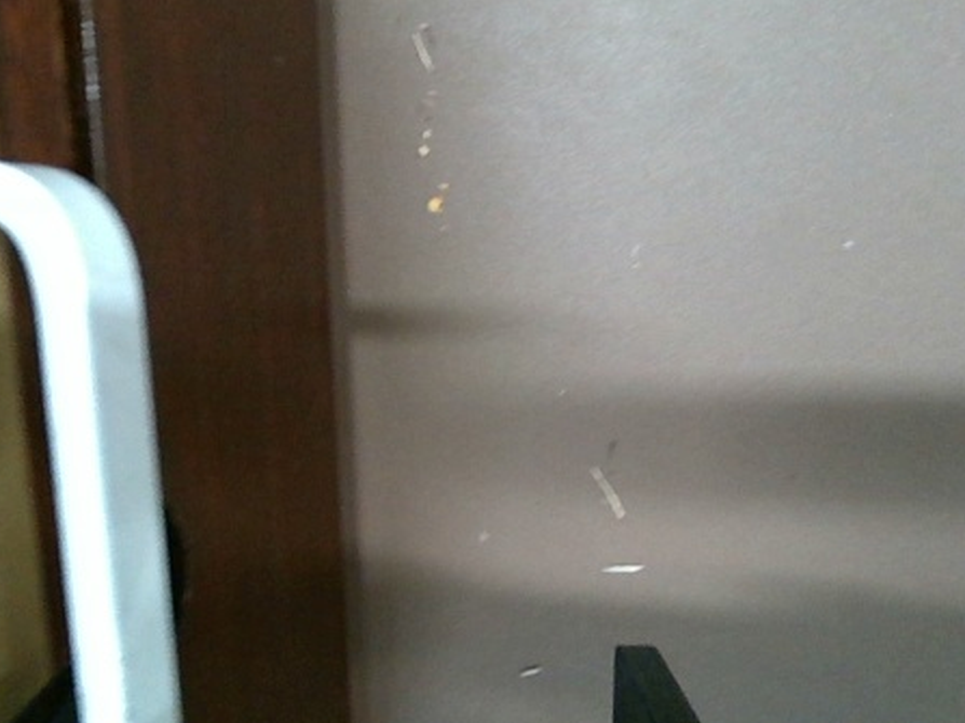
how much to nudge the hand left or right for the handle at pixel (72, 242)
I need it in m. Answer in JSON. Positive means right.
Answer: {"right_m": -0.034}
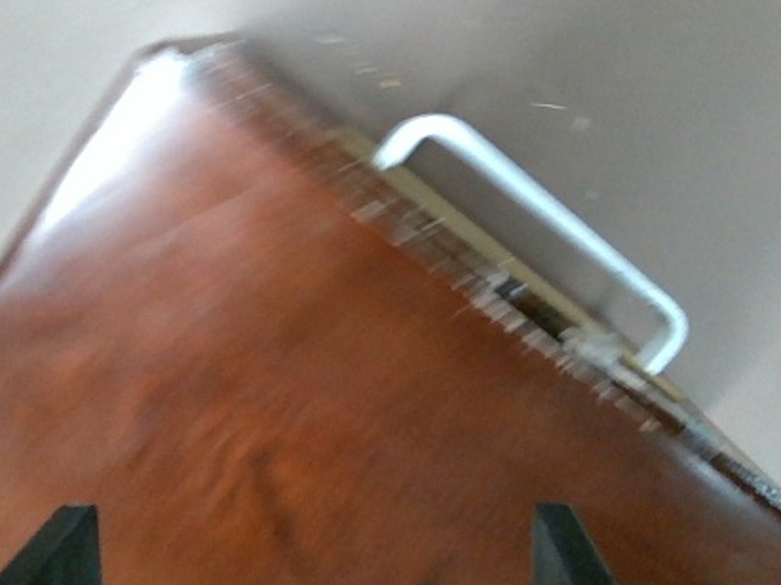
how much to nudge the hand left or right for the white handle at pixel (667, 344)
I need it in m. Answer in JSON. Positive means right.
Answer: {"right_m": 0.222}
